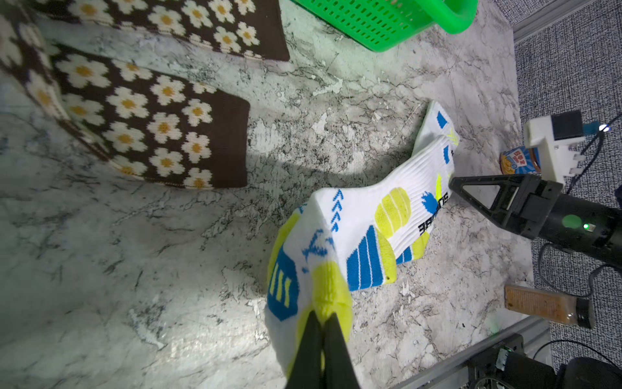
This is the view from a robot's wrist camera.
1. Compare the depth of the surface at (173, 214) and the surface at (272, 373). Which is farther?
the surface at (272, 373)
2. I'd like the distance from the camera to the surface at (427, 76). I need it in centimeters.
33.8 centimeters
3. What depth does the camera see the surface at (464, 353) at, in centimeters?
32.5 centimeters
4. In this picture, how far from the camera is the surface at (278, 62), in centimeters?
20.3 centimeters
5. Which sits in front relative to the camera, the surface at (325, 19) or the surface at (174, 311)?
the surface at (174, 311)
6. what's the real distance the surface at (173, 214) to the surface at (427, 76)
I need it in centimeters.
38.0 centimeters
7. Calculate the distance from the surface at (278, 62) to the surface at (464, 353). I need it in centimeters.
44.0 centimeters
